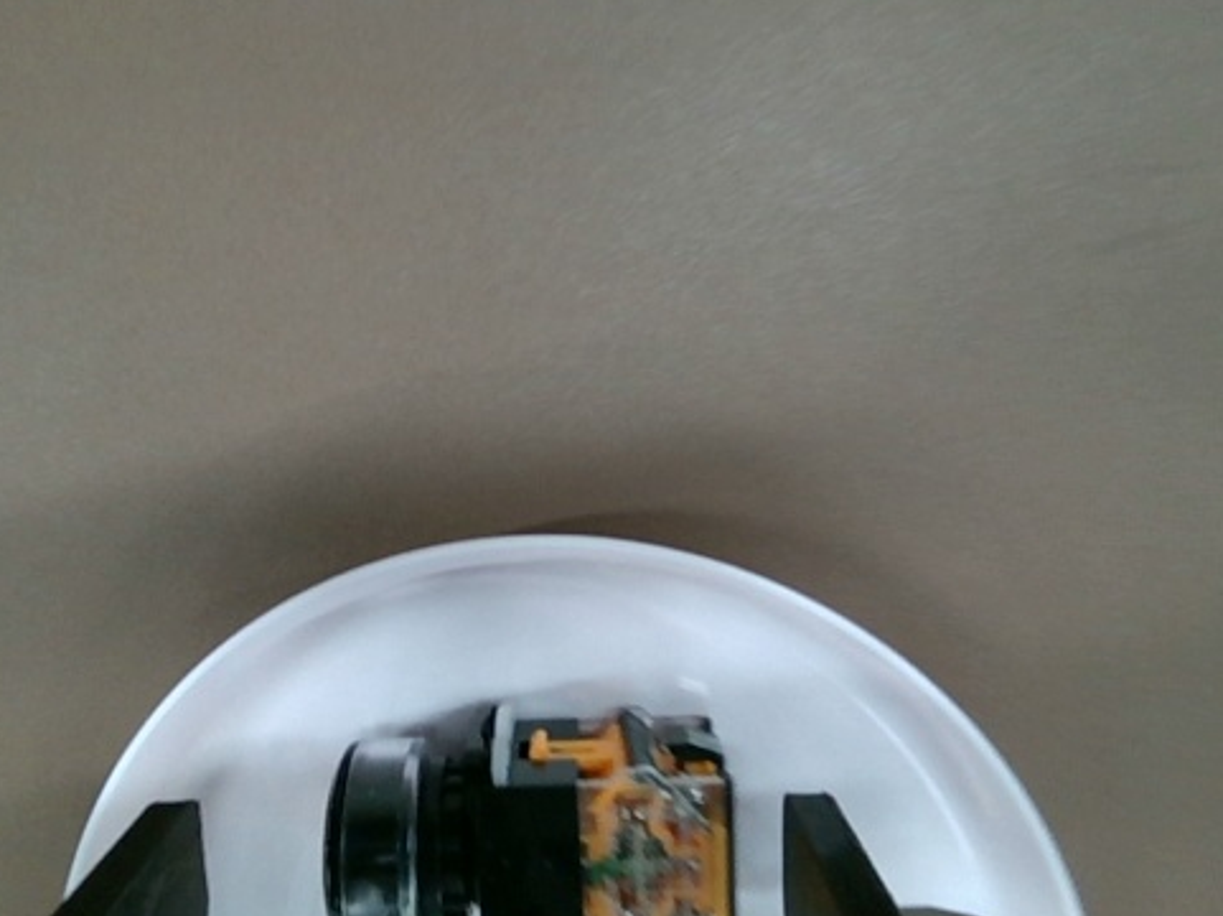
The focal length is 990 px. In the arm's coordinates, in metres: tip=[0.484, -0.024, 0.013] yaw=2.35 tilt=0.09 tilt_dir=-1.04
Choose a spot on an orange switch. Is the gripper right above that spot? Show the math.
Orange switch: at (532, 838)
Spot straight below the gripper: (492, 815)
Offset right in the image ≈ 0.007 m
Offset up in the image ≈ -0.001 m
Image right, in the arm's axes = (cos(yaw), sin(yaw)) = (cos(2.35), sin(2.35)) = (-0.703, 0.711)
Image up, in the arm's axes = (-sin(yaw), cos(yaw)) = (-0.711, -0.703)
Move = offset right · image right + offset up · image up = 0.007 · (-0.703, 0.711) + (-0.001) · (-0.711, -0.703) = (-0.004, 0.006) m
Target = tip + move = (0.484, -0.024) + (-0.004, 0.006) = (0.480, -0.018) m
Length of the move = √((-0.004)² + 0.006²) = 0.007 m
Lined up (within 0.02 m)? 0.007 < 0.02, so yes
